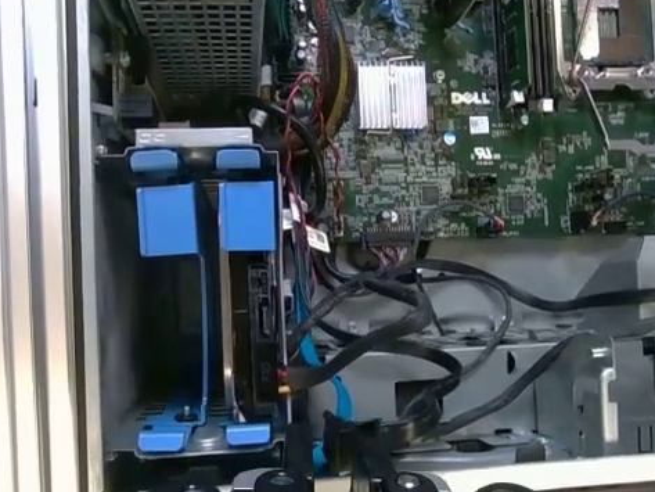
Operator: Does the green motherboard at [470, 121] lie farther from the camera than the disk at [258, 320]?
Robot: Yep.
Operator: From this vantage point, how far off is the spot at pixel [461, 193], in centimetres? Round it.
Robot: Approximately 36 cm.
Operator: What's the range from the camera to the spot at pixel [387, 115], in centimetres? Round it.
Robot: Approximately 36 cm.
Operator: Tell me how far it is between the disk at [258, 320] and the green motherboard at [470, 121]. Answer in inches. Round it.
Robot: Approximately 9 in.
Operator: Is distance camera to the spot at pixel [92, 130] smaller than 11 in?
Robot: Yep.
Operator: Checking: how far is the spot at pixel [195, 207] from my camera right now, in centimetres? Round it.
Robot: Approximately 21 cm.
